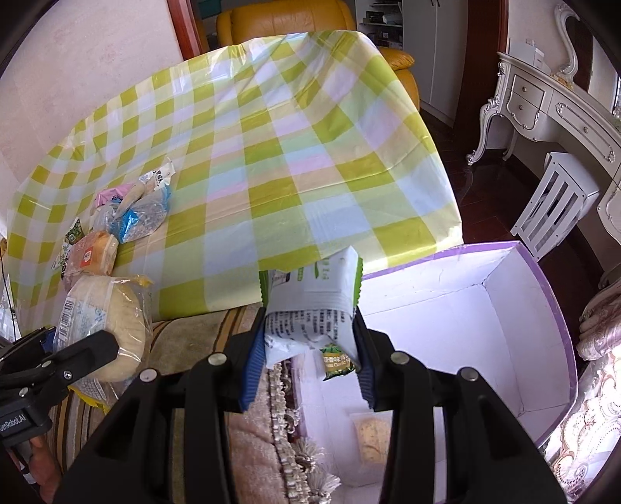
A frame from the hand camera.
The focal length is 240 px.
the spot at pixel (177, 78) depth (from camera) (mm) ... 431
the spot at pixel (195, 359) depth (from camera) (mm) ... 146
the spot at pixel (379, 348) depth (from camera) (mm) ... 84
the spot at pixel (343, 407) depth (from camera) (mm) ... 247
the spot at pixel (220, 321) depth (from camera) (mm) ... 191
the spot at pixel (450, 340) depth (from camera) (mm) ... 279
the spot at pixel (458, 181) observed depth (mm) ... 1124
